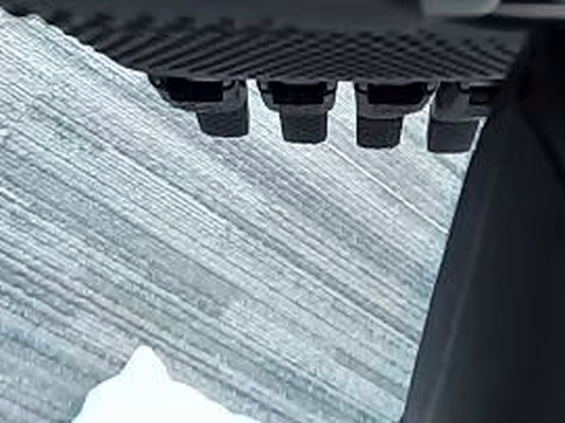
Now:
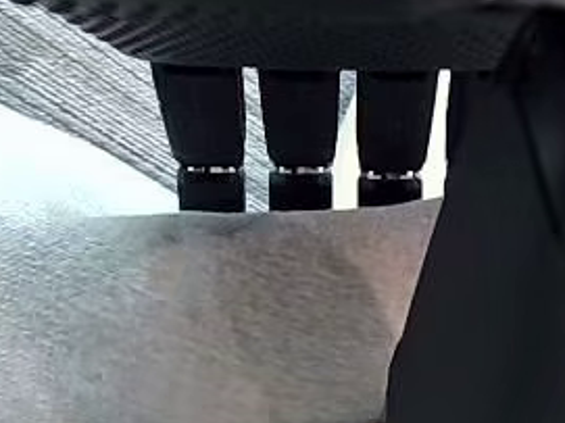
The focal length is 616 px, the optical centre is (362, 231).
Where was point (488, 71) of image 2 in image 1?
on the gripper
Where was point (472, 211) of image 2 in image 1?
on the gripper
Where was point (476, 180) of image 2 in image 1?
on the gripper
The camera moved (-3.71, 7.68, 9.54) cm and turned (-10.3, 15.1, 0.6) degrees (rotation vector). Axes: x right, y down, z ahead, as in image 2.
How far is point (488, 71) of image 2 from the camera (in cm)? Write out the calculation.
Match in image 1: it moves with the camera, so can't triangulate
Depth ≈ 6.9 cm
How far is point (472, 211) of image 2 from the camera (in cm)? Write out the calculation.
Match in image 1: it moves with the camera, so can't triangulate
Depth ≈ 6.3 cm
